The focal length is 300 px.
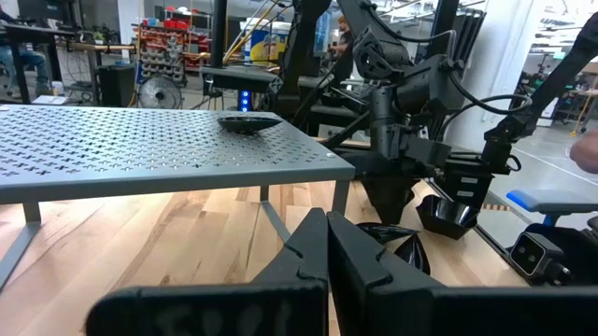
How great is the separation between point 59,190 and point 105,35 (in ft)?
12.342

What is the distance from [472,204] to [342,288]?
0.815 meters

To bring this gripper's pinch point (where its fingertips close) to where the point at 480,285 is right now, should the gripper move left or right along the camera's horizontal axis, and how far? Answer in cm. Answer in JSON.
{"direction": "right", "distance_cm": 21.9}

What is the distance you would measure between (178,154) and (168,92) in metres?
2.928

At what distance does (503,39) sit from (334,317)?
3712 mm

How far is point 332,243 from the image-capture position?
8.5 centimetres

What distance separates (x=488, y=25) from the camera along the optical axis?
312.3cm

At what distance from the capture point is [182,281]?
329mm

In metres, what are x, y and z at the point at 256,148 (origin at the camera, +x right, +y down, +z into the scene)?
(-0.043, -0.020, 0.288)

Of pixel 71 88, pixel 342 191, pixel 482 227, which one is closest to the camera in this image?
pixel 342 191

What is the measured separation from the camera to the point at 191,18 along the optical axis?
10.285 ft

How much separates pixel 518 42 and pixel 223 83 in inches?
127.48

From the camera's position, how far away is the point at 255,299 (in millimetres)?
36

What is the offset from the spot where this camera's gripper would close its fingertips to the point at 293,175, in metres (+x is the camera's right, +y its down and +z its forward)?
(-0.017, -0.015, 0.141)

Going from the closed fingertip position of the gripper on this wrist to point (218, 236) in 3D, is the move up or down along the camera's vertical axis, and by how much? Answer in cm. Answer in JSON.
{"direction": "down", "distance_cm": 7.1}

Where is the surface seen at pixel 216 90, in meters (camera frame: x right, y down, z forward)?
(-0.304, -0.286, 1.076)

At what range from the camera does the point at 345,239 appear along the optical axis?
0.266ft

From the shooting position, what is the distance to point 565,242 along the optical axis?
0.446 m

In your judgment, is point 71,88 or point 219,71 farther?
point 71,88

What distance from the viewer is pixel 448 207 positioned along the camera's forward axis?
49.7 centimetres

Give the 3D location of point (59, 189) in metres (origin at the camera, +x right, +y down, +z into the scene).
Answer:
(-0.154, 0.012, 0.190)

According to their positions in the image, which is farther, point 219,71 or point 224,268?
point 219,71

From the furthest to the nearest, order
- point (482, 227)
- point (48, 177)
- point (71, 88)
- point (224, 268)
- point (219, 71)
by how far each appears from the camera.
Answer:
point (71, 88) > point (219, 71) > point (482, 227) > point (224, 268) > point (48, 177)

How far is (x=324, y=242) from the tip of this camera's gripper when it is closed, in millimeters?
31

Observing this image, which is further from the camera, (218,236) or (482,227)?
(482,227)

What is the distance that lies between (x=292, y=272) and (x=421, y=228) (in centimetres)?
48.2

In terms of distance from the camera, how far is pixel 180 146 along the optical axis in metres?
0.273
